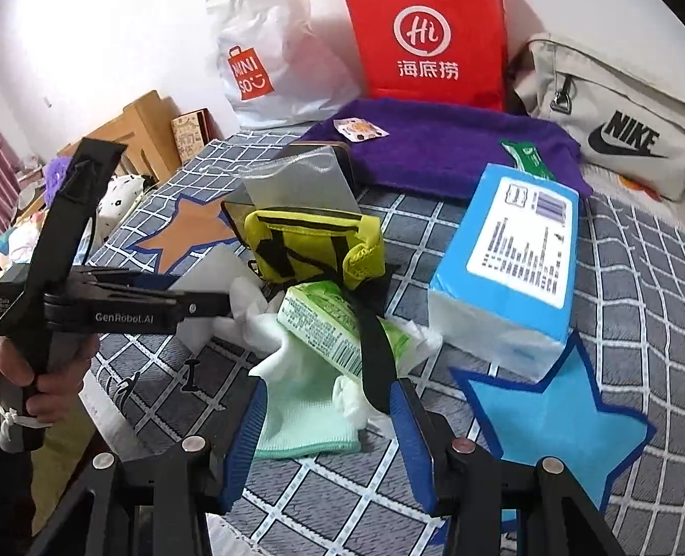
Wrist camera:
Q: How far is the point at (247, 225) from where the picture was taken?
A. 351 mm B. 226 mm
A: B
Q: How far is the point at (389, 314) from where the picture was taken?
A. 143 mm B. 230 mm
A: B
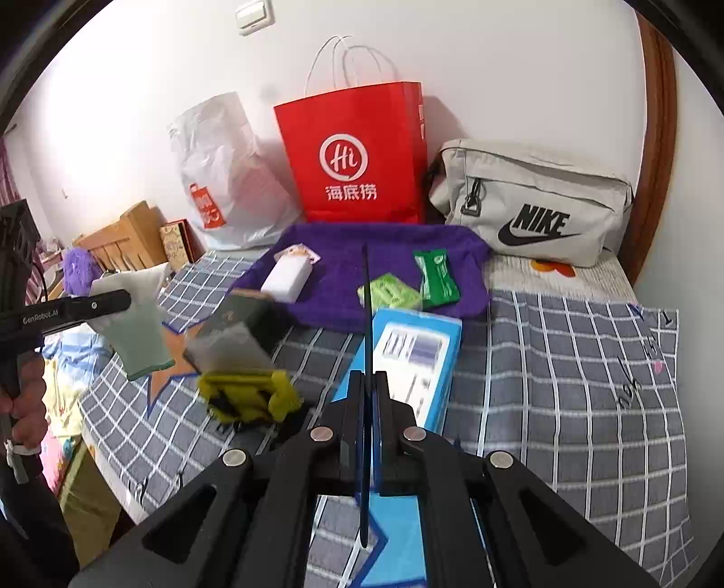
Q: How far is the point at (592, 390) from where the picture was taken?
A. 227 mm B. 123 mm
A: A
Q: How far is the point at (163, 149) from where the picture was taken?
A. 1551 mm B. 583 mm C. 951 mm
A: B
